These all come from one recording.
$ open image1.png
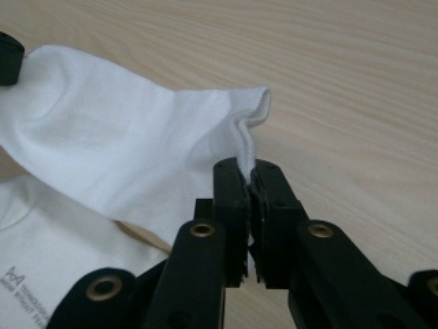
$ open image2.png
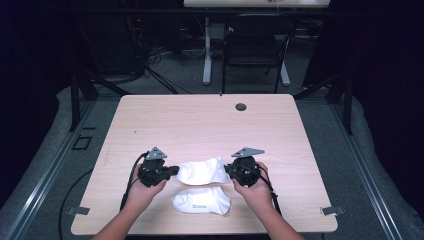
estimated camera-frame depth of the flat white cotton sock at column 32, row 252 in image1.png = 18cm.
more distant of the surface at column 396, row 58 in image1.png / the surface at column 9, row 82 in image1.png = The surface at column 396, row 58 in image1.png.
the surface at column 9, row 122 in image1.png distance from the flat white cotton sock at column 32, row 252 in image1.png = 8cm.
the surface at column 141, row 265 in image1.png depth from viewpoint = 17cm.
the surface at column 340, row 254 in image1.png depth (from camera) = 6cm.
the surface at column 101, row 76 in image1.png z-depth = 18cm.
